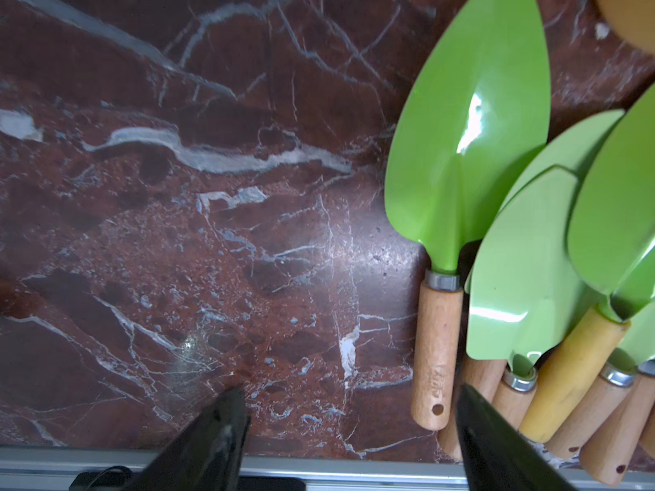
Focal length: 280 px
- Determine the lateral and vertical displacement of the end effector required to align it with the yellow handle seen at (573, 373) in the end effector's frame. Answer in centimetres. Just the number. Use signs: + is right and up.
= +12.8, -4.4
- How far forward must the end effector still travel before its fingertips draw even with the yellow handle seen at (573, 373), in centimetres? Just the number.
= 4.6
